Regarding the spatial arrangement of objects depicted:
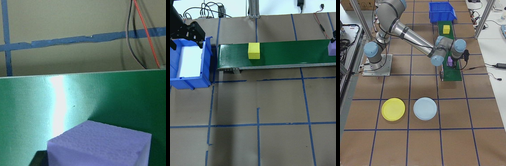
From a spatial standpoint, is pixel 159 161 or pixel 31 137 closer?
pixel 159 161

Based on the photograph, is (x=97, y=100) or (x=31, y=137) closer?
(x=97, y=100)

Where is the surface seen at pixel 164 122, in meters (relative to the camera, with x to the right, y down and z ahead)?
(0.068, 0.033, 0.166)

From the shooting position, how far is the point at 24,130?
221mm

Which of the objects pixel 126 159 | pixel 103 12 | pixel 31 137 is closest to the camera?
pixel 126 159

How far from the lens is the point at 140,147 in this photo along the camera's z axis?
14.3cm

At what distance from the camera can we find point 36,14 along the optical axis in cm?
27.9

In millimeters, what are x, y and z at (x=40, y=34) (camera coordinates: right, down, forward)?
(-58, -66, 280)

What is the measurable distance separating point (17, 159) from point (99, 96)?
11.8 centimetres

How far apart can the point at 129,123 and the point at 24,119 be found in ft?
0.361

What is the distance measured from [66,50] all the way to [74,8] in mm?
54

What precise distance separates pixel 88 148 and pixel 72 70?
5.71 inches

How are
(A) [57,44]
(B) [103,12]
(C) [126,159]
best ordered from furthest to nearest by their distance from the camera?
(A) [57,44] → (B) [103,12] → (C) [126,159]

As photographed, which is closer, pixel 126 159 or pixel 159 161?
pixel 126 159

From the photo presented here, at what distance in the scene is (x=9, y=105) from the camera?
0.225 meters

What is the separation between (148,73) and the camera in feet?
0.547

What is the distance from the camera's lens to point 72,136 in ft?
0.508

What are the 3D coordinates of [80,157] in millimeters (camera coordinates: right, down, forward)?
(-2, 48, 133)

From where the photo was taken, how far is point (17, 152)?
226 mm

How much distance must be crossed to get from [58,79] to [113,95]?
56mm

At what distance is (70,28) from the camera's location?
10.32 inches

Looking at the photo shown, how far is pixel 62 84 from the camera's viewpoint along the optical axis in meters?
0.199

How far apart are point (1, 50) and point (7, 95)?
108mm
